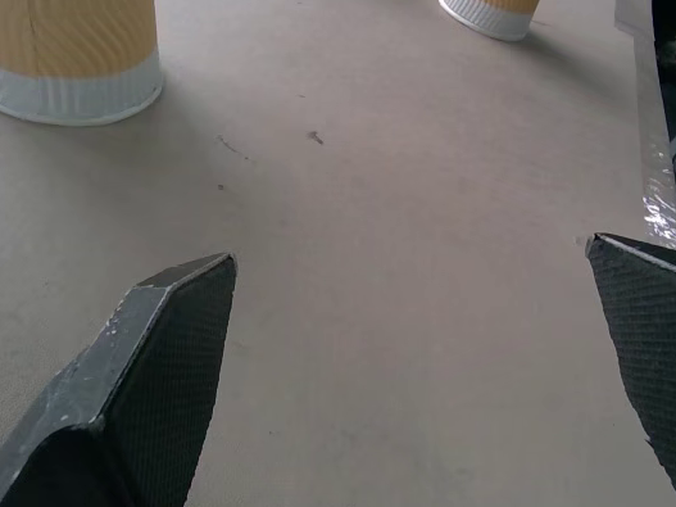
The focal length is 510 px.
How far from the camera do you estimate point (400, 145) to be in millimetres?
227

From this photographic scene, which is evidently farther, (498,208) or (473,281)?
(498,208)

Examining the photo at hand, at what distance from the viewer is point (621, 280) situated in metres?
0.087

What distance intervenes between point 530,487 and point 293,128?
15.6 cm

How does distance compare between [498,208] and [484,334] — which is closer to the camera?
[484,334]

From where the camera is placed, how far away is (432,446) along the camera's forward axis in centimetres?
13.8

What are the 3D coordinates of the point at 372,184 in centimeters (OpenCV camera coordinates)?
(1.4, -2.8, 20.4)

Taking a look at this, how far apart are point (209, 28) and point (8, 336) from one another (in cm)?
17.8

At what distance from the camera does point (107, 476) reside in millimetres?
60

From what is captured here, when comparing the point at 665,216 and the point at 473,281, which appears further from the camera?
the point at 665,216

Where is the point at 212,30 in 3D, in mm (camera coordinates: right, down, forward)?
(-61, -109, 247)

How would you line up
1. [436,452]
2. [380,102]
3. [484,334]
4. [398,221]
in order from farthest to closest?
[380,102] > [398,221] > [484,334] > [436,452]

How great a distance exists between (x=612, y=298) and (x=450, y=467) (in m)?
0.070

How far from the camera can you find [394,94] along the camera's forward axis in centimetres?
25.6

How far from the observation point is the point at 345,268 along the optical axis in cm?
17.1

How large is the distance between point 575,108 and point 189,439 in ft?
1.019

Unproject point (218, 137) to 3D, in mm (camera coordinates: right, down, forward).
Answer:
(-45, -44, 196)

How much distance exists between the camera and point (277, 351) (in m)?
0.144

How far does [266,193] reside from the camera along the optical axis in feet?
0.602

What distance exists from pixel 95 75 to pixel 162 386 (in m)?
0.147

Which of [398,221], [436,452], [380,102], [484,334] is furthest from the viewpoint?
[380,102]

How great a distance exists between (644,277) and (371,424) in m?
0.082

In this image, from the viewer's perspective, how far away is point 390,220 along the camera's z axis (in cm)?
19.3
